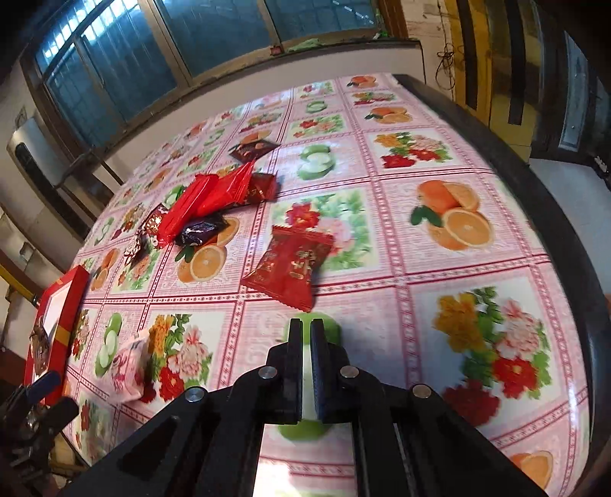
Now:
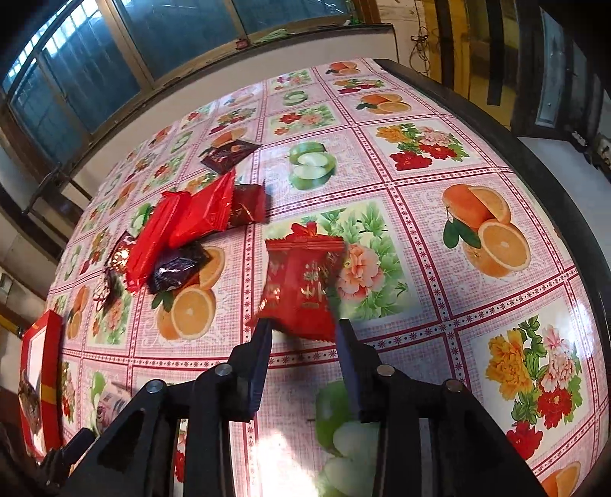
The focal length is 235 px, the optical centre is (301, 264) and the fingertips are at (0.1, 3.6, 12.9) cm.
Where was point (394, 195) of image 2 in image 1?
[376, 185]
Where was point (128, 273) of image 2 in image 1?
[158, 234]
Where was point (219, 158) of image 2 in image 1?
[244, 152]
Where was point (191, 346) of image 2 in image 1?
[202, 286]
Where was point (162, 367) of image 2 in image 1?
[174, 303]
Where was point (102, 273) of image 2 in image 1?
[134, 236]
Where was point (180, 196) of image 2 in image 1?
[209, 177]
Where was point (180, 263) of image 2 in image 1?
[204, 226]
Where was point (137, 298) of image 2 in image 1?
[164, 254]
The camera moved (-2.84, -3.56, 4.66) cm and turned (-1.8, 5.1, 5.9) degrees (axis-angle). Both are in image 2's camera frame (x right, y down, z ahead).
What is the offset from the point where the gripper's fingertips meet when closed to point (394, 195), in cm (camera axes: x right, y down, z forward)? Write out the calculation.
Match in image 1: (376, 185)
Lens distortion: small
Corrected for the turn = (376, 185) rotated by (1.8, -5.1, -5.9) degrees = (346, 172)
Disparity in x = 346 − 394 = -48 px
Pixels from centre = 346 − 301 = 45 px
Depth = (focal length × move right − pixels from centre × move ahead) ÷ disparity = (235 × (-2.84) − 45 × 4.66) ÷ (-48) = (-667.4 − 209.7) ÷ (-48) = -877.1 ÷ (-48) = 18.3 cm
Right of the camera ≈ 7.9 cm
Down from the camera ≈ -5.9 cm
From the fingertips = (right, down, depth) − fingertips = (7.9, -5.9, 18.3) − (0.1, 3.6, 12.9) = (7.8, -9.5, 5.4) cm
Is that point where the fingertips would close? no
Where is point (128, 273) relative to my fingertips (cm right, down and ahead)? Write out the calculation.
Match in image 1: (158, 234)
Lens distortion: too large to triangulate
Depth by eye ≈ 18.0 cm
Right of the camera ≈ -16.7 cm
Down from the camera ≈ 0.9 cm
From the fingertips = (right, down, depth) − fingertips = (-16.7, 0.9, 18.0) − (0.1, 3.6, 12.9) = (-16.8, -2.7, 5.1) cm
Is that point where the fingertips would close? no
